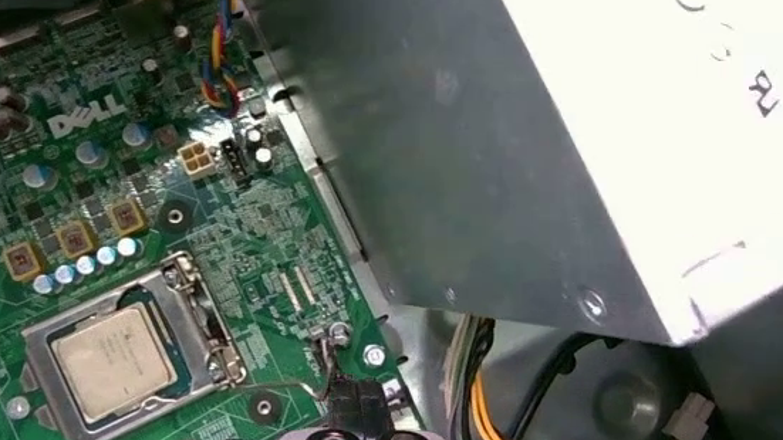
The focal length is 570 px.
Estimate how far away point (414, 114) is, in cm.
11.7
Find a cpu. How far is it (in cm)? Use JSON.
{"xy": [114, 362], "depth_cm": 19.0}
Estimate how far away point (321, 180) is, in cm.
21.9
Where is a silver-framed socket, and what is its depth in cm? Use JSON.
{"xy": [195, 311], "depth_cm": 19.9}
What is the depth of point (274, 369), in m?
0.20
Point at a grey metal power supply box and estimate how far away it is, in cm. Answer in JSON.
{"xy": [517, 87], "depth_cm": 7.8}
